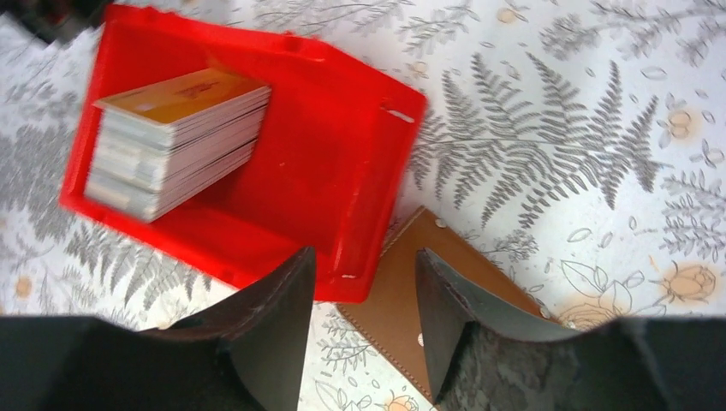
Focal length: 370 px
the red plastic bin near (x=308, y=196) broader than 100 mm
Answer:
Yes.
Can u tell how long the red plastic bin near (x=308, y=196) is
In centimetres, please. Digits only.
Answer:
18
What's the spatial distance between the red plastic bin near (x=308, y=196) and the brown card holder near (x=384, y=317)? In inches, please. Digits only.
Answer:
4
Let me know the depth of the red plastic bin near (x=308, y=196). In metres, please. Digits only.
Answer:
0.25
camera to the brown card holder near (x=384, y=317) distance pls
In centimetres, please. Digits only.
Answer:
21
